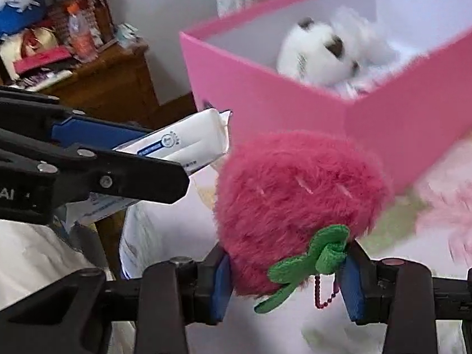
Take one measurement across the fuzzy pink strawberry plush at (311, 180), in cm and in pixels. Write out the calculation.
Physical size ≈ 5.2 cm
Endpoints: (219, 240), (363, 148)
Size in pixels = √((363 - 219)² + (240 - 148)²) = 171 px
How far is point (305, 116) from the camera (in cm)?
26.2
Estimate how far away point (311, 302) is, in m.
0.25
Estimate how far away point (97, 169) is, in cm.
13.8
